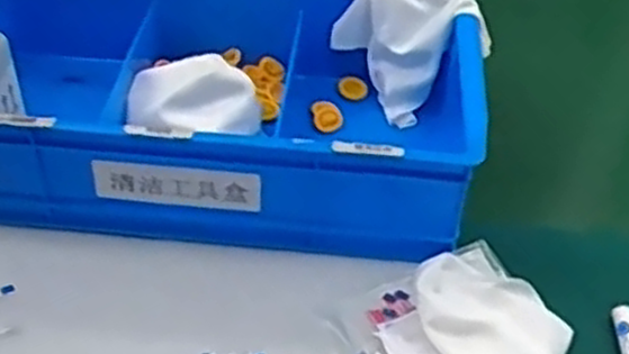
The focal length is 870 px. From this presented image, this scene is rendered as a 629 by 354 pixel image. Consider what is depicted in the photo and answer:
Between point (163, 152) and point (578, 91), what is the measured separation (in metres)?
0.57

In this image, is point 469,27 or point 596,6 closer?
point 469,27

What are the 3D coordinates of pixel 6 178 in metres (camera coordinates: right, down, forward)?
(-0.196, 0.001, 0.549)

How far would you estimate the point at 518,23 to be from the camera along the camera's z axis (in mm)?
908

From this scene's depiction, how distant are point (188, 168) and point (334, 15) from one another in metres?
0.19

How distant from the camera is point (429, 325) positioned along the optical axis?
48.3 cm

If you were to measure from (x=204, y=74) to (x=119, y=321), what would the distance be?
0.18 meters

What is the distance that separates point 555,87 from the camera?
0.94 m

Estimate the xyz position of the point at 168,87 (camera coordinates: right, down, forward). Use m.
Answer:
(-0.100, -0.062, 0.595)

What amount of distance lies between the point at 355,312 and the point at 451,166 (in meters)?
0.10

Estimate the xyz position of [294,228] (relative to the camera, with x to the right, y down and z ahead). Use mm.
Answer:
(-13, 32, 544)

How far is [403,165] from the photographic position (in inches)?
19.55

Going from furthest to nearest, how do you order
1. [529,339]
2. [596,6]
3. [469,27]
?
[596,6]
[469,27]
[529,339]

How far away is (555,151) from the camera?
985 mm

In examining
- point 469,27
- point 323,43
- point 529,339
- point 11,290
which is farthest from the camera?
point 323,43

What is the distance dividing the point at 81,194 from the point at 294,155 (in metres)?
0.15

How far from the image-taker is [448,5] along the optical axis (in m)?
0.62

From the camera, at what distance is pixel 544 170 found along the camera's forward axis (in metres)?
1.00

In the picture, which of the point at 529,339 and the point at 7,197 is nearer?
the point at 529,339

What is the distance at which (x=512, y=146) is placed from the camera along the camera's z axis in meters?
0.99

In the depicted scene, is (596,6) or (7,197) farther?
(596,6)

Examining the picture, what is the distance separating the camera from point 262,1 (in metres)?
0.65

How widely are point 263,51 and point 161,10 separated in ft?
0.28
